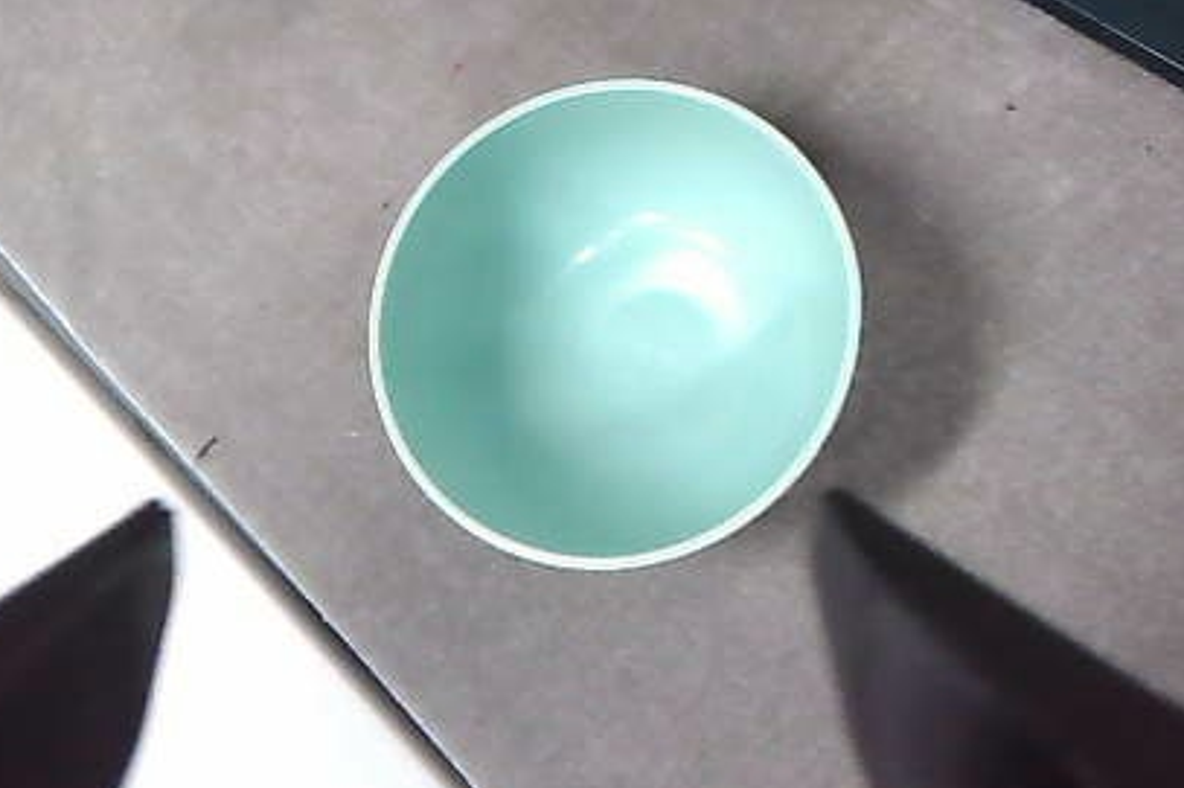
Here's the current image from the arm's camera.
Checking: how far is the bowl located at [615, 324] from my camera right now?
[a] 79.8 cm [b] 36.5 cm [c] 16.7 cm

[b] 36.5 cm

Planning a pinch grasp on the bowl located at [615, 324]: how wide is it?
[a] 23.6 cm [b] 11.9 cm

[b] 11.9 cm

